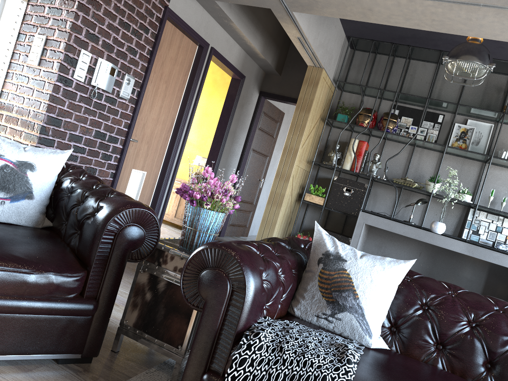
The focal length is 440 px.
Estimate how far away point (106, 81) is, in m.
4.04
